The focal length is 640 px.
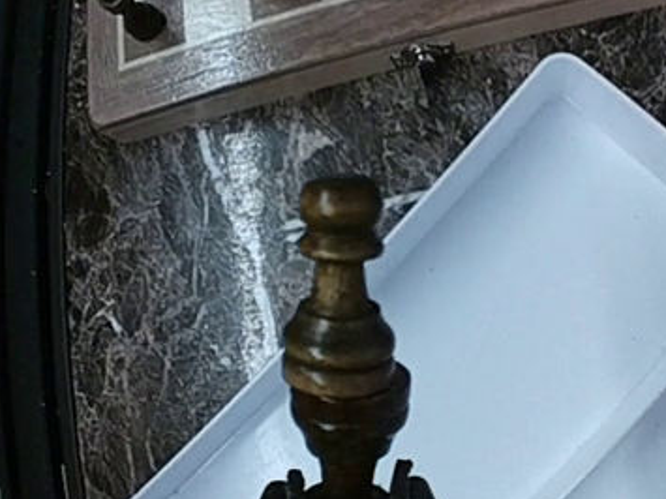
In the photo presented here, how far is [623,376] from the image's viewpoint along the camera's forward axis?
0.217m

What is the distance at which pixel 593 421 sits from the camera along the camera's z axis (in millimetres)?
218

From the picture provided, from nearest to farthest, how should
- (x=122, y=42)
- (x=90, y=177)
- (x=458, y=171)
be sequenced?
(x=458, y=171), (x=122, y=42), (x=90, y=177)

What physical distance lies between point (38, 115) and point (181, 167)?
94mm

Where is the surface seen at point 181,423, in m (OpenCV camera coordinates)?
(-0.064, 0.074, 0.261)

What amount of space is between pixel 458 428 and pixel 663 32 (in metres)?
0.179

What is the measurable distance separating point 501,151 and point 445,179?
0.044 m

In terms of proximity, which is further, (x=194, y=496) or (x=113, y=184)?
(x=113, y=184)

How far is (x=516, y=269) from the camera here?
23.3cm

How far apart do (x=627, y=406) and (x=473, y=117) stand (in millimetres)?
127

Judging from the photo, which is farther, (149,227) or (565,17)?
(149,227)

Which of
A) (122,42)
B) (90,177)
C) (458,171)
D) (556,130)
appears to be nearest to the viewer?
(458,171)

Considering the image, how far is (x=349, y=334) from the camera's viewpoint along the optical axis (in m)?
0.078

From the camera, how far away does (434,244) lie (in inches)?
9.54

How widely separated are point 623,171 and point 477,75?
0.071 m

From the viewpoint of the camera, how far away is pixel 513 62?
9.70 inches

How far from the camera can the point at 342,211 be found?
76mm

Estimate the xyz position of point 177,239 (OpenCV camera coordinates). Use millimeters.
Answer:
(-67, -4, 273)

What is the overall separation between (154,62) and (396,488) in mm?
223

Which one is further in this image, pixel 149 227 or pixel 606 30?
pixel 149 227

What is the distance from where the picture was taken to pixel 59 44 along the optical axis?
1.007 ft

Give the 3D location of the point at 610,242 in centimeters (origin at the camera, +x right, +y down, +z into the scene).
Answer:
(10.3, -0.1, 22.5)

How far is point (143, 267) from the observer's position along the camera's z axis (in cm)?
27.5
